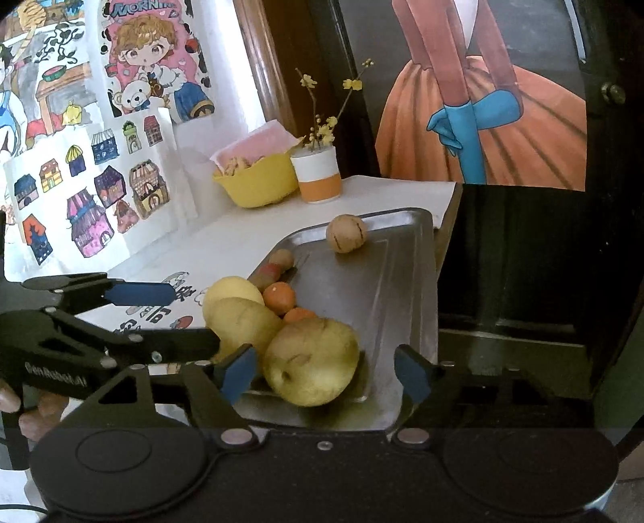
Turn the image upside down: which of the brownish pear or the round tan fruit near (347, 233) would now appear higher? the brownish pear
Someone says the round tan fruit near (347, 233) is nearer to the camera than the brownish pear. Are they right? no
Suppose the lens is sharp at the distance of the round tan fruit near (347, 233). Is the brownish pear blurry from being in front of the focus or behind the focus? in front of the focus
